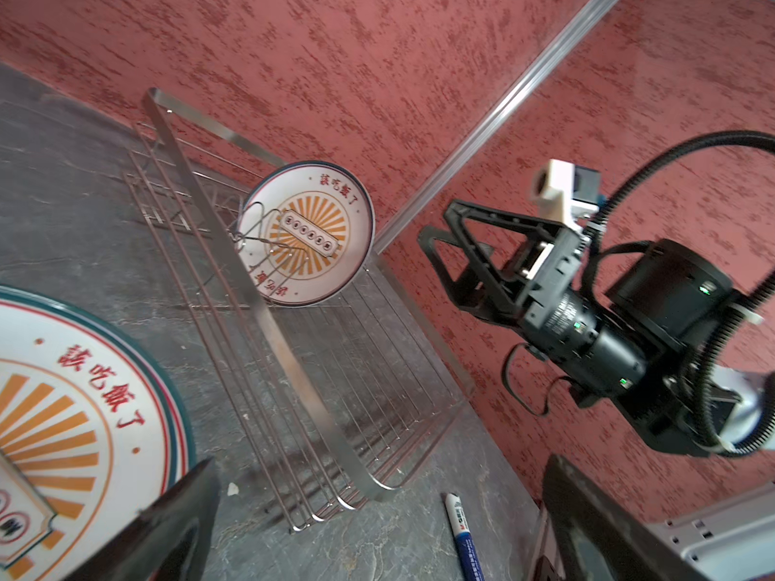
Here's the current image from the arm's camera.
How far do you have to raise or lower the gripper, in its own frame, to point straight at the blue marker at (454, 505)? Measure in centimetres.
It's 33.0 cm down.
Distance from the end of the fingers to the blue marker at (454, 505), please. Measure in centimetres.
Estimated at 39.5 cm.
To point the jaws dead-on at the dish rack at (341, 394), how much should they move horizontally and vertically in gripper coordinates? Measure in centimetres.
Move 4.6 cm left and 21.1 cm down.
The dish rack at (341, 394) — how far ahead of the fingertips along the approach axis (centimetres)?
It's 25.5 cm.
